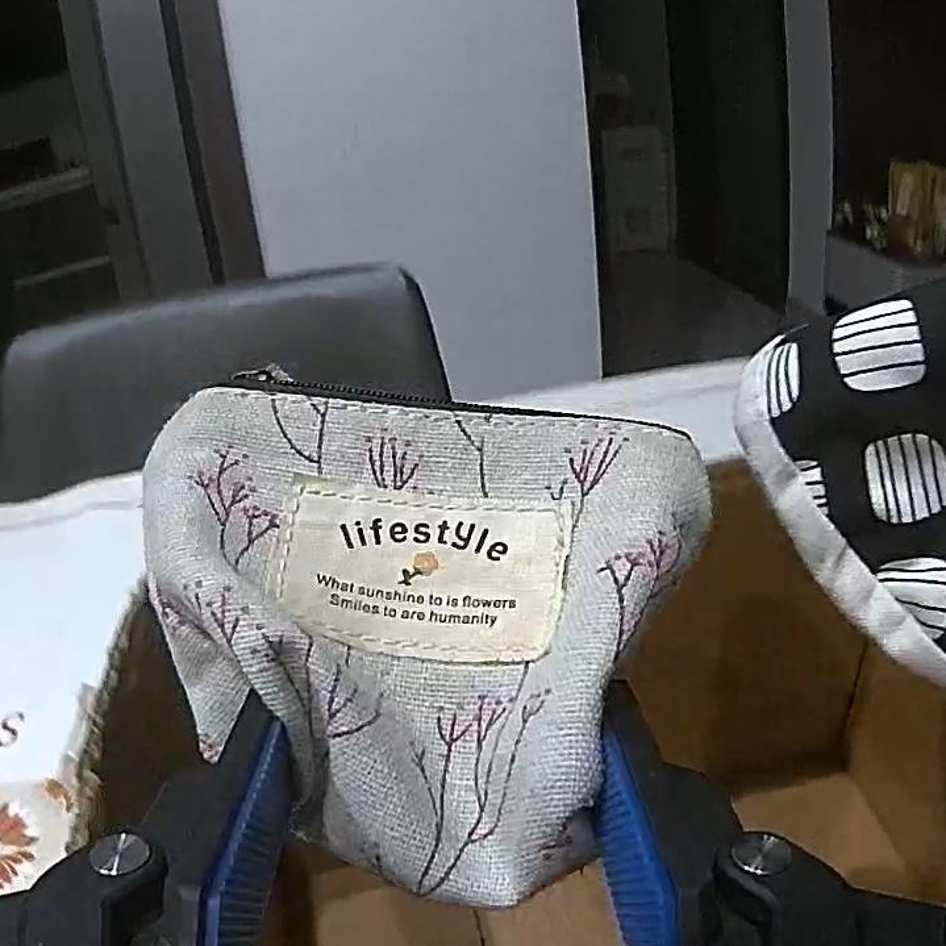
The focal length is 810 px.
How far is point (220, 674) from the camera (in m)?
0.116
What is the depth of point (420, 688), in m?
0.113
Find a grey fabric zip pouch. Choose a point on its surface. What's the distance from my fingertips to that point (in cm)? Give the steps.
Where the fingertips would meet: at (436, 709), depth ≈ 13.1 cm
Grey fabric zip pouch: at (429, 586), depth ≈ 12.2 cm
Ahead = object depth − fingertip depth = 12.2 − 13.1 = -0.9 cm
Right of the fingertips ≈ -0.1 cm
Down from the fingertips ≈ -2.2 cm
Total distance = √(ahead² + right² + down²) = √((-0.9)² + (-0.1)² + (-2.2)²) = 2.4 cm
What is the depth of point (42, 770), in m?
0.334
